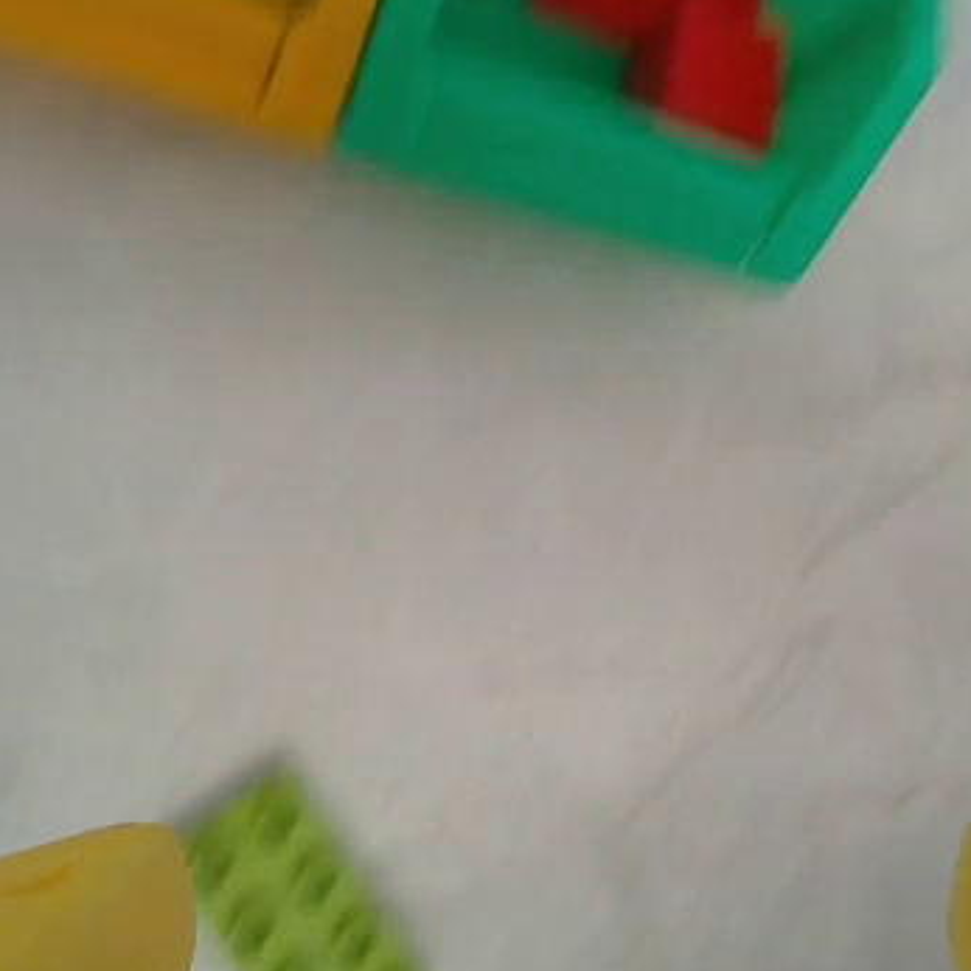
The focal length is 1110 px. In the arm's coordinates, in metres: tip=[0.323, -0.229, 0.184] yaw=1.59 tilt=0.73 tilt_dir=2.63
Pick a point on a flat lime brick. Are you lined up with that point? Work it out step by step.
Flat lime brick: pixel (304, 927)
Where the gripper would land if it went straight down: (251, 739)
Error right in the image ≈ 0.010 m
Error up in the image ≈ -0.040 m
Image right, in the arm's axes = (cos(yaw), sin(yaw)) = (cos(1.59), sin(1.59)) = (-0.019, 1.000)
Image up, in the arm's axes = (-sin(yaw), cos(yaw)) = (-1.000, -0.019)
Move = error right × image right + error up × image up = 0.010 × (-0.019, 1.000) + (-0.040) × (-1.000, -0.019) = (0.040, 0.011) m
New position = tip + move = (0.323, -0.229) + (0.040, 0.011) = (0.363, -0.218) m
Distance to move = √(0.040² + 0.011²) = 0.041 m
Lined up (within 0.02 m)? 0.041 ≥ 0.02, so no
